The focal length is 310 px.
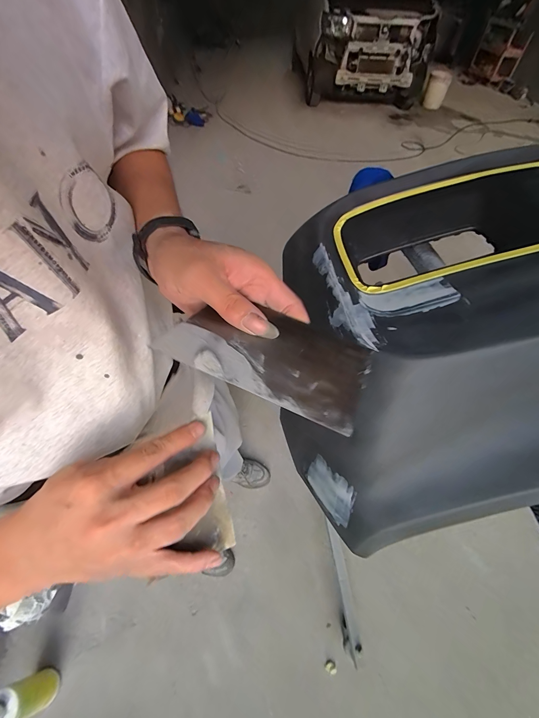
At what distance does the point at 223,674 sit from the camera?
2.892ft

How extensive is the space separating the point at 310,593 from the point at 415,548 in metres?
0.430

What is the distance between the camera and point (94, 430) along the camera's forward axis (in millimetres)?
273

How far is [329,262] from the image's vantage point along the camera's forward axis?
0.405 m

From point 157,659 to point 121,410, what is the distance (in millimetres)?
1067

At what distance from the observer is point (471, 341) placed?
0.301 m

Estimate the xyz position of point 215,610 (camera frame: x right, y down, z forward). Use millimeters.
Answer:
(-171, 794, 976)

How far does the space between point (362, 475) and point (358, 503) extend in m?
0.032

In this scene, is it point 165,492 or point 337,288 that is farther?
point 337,288

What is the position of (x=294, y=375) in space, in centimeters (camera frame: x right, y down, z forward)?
(1.7, 1.2, 21.8)

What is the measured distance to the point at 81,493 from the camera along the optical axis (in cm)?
20.5

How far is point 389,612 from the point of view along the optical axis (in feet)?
3.357

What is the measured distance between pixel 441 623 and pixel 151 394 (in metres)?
1.242

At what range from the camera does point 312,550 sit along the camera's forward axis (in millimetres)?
1101

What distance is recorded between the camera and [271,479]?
126.3 centimetres

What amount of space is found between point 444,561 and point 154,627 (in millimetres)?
993

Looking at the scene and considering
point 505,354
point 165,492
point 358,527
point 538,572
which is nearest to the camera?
point 165,492

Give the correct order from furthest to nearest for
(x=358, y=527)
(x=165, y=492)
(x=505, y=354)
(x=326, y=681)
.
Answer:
(x=326, y=681) > (x=358, y=527) > (x=505, y=354) > (x=165, y=492)

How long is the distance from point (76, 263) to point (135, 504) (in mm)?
172

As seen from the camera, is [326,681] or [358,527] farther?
[326,681]

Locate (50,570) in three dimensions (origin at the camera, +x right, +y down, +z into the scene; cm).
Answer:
(-15.1, 14.6, 21.4)

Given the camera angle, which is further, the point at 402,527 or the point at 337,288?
the point at 337,288

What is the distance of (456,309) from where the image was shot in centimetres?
32.4
